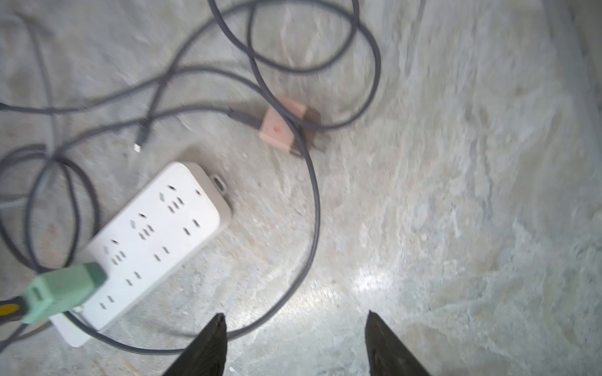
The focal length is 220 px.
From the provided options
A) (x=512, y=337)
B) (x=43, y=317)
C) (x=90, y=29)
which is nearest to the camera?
(x=43, y=317)

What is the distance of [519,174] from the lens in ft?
0.67

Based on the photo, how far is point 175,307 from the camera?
0.24 metres

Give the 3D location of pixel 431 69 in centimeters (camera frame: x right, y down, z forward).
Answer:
(12.0, -10.1, 21.0)

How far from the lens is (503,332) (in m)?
0.21

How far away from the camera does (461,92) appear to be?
0.684 ft

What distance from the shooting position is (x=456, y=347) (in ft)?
0.70

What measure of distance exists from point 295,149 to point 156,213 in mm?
149

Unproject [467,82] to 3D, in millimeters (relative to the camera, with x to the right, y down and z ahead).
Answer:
(151, -89, 208)

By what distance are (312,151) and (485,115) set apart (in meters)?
0.16

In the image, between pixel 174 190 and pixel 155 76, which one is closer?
pixel 174 190

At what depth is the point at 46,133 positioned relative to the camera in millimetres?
248

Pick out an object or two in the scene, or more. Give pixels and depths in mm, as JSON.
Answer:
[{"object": "pink charger", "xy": [282, 128], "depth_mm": 196}]

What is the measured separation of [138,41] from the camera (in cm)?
23.5

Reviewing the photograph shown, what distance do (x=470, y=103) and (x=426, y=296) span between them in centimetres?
17.5

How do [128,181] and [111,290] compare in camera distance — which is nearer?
[111,290]

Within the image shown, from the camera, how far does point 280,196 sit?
0.23 meters

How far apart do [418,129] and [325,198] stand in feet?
0.35
